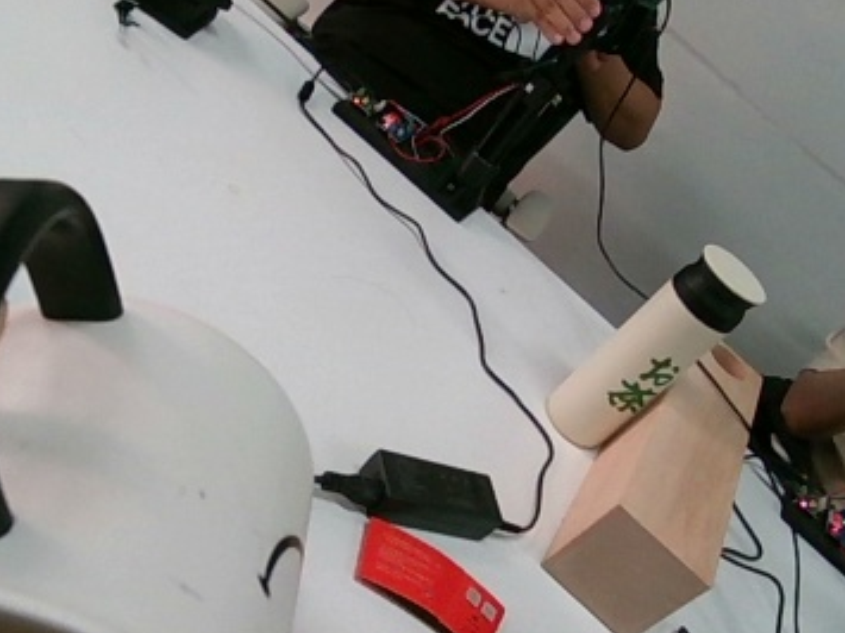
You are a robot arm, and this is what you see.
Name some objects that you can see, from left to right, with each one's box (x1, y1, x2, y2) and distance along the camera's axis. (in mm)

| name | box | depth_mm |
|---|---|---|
| black power adapter | [314, 450, 502, 540] | 659 |
| white bottle | [547, 245, 766, 450] | 763 |

